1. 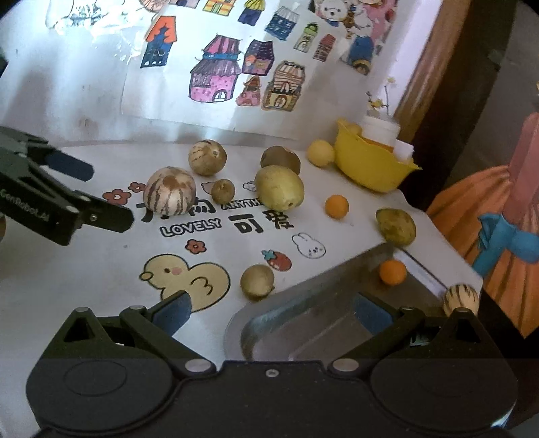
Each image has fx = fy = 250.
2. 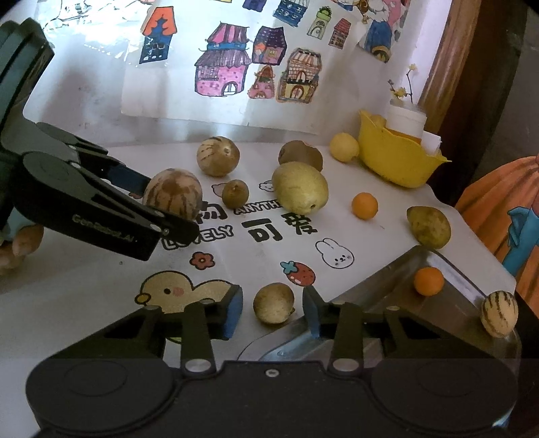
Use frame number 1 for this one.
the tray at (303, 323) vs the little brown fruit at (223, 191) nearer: The tray
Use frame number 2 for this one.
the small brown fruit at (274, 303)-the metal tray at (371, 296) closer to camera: The small brown fruit
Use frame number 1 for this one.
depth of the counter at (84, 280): 5.8 in
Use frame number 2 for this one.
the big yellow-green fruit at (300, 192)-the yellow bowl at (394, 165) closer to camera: The big yellow-green fruit
